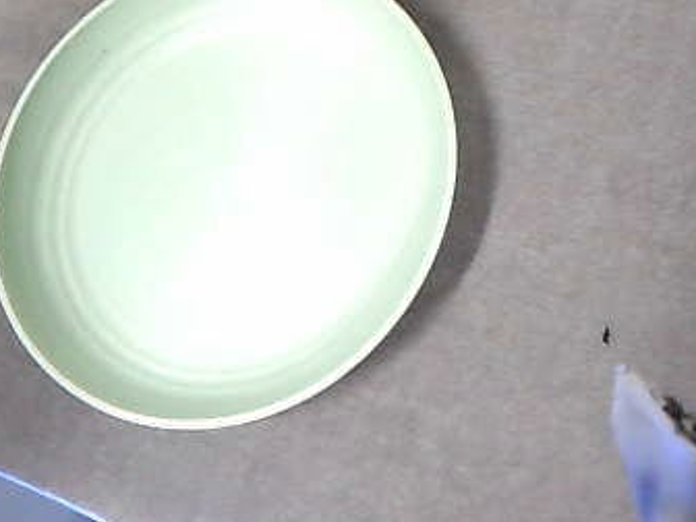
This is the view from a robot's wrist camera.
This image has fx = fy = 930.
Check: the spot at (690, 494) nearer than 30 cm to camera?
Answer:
yes
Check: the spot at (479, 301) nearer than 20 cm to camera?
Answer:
no
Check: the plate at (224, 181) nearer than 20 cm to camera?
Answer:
no
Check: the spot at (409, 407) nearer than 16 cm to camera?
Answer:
no
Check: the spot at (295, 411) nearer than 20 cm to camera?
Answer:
no
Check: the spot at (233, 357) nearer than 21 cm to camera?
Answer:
no
